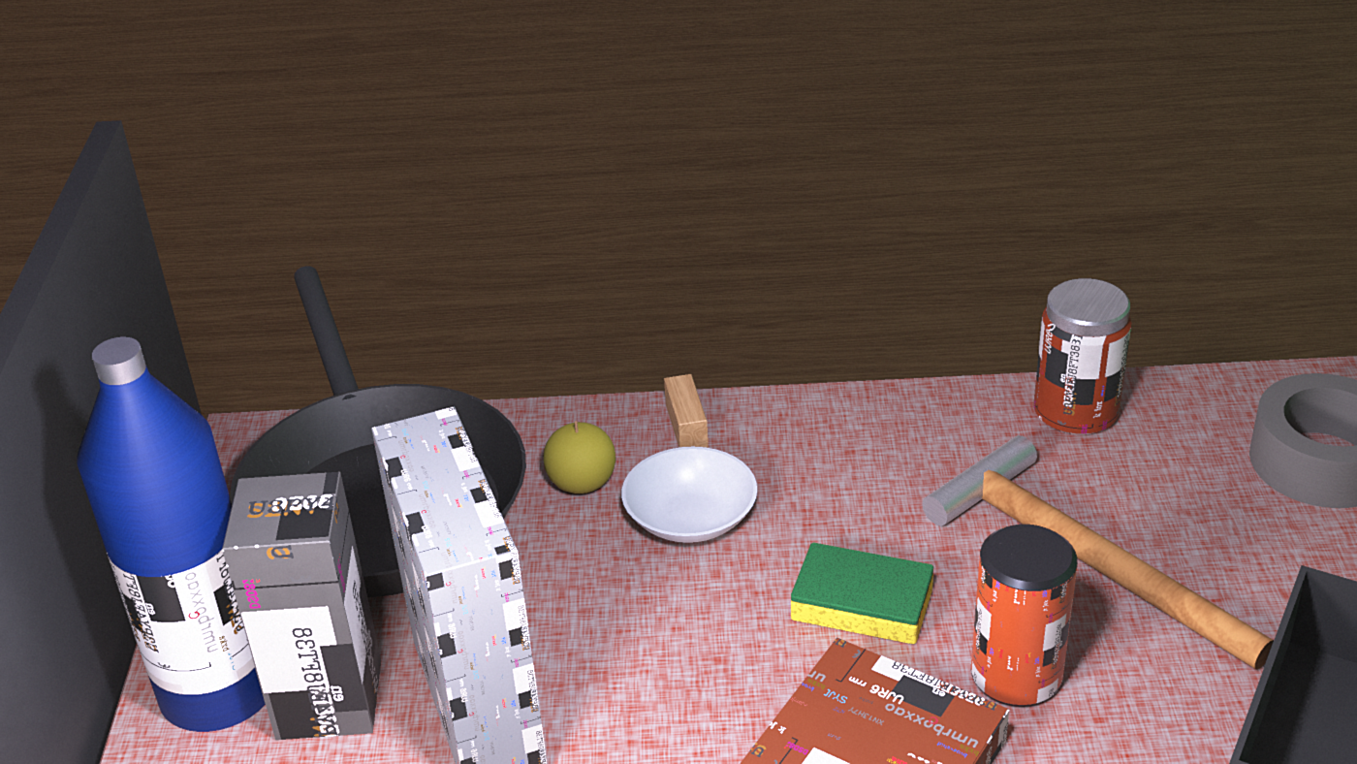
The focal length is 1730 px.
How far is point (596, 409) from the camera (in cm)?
153.4
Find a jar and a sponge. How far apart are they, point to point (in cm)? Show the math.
Jar: at (1082, 356), depth ≈ 141.9 cm
Sponge: at (862, 592), depth ≈ 130.0 cm
Gap across the image ≈ 26.3 cm
Depth gap = 141.9 − 130.0 = 11.9 cm
Distance = √(gap across the image² + depth gap²) = √(26.3² + 11.9²) = 28.9 cm
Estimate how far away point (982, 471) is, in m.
1.404
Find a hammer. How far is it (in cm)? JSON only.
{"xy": [1091, 548], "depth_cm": 133.3}
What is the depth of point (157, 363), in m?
1.450
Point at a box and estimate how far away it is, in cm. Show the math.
Pixel: (303, 604)
Opposite edges: (241, 620), (365, 593)
Size in pixels = √((365 − 241)² + (620 − 593)²) = 127 px
Real size ≈ 9.1 cm
Distance = focal length × real size / size in pixels = 1730 × 9.1 / 127 = 124.0 cm
